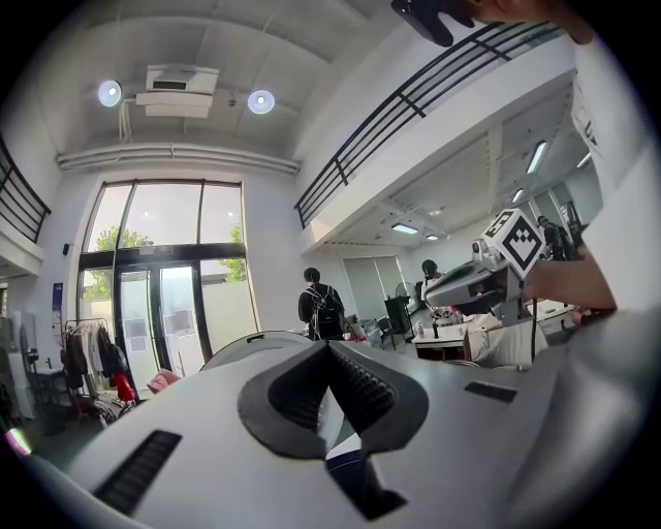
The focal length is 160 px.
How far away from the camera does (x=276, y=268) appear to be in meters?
3.08

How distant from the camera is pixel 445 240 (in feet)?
17.26

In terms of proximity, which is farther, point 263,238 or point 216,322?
point 263,238

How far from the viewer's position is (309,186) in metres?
3.27

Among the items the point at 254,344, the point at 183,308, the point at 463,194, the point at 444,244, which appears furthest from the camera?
the point at 444,244

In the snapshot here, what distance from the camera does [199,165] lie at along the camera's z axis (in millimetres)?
2602

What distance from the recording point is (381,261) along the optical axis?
5.30 m

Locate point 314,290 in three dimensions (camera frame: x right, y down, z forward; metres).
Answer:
(-0.112, 0.272, 1.624)

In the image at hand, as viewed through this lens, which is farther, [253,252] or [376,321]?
[376,321]

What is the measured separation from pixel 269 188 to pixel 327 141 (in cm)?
180.5

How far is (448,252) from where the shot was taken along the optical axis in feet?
17.04

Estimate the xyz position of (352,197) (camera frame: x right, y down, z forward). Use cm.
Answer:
(41.1, -100.4, 219.8)

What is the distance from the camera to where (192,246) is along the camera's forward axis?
2427mm

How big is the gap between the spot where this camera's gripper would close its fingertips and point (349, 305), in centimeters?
388.4

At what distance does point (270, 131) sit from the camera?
10.786ft

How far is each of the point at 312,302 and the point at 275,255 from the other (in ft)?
6.30

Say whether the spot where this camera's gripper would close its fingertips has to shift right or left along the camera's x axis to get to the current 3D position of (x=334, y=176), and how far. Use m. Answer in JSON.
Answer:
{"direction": "right", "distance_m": 0.166}

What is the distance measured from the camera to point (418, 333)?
1.66 meters

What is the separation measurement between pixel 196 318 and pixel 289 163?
4048 millimetres

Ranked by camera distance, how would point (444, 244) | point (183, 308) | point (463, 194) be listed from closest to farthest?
point (183, 308)
point (463, 194)
point (444, 244)

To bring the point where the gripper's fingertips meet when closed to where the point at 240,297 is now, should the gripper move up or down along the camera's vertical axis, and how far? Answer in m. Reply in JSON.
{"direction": "down", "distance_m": 0.557}

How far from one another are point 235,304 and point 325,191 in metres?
2.81

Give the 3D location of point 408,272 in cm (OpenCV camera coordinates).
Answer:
(360.2, 31.0, 626.5)

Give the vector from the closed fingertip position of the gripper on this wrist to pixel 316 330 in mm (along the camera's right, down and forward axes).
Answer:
(-91, 579, 1336)

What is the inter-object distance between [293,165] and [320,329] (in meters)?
4.05

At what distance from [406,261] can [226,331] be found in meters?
6.84

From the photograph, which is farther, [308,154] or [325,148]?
[308,154]
